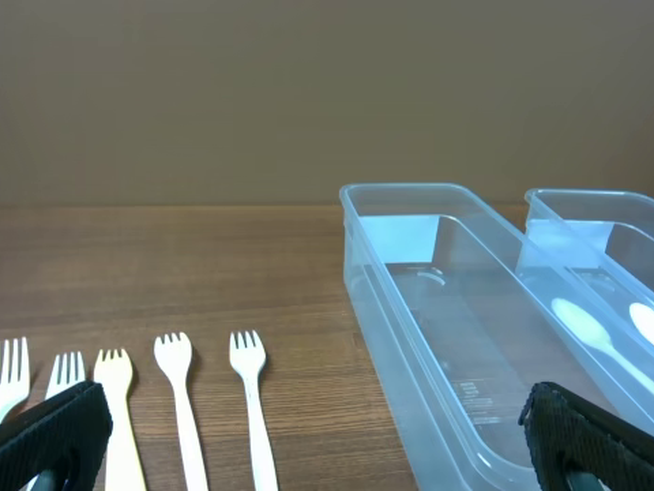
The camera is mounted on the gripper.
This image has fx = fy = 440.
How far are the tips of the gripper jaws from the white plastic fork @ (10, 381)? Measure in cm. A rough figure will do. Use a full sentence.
The white plastic fork @ (10, 381) sits 33 centimetres from the gripper's fingertips.

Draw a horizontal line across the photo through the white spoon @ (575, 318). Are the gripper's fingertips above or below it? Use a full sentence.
The gripper's fingertips appear below the white spoon @ (575, 318) in the photo.

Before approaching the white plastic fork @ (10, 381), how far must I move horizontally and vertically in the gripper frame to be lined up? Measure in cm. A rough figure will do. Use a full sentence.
To center the white plastic fork @ (10, 381) on the tool axis, the gripper moves 23 centimetres left and 16 centimetres down.

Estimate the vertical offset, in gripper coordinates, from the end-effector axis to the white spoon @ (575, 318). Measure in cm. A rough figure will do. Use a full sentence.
The gripper's vertical error to the white spoon @ (575, 318), expressed in its own frame, is 12 centimetres down.

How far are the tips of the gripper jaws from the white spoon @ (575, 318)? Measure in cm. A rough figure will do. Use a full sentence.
The white spoon @ (575, 318) sits 30 centimetres from the gripper's fingertips.

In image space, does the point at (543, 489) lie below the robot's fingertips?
Yes.

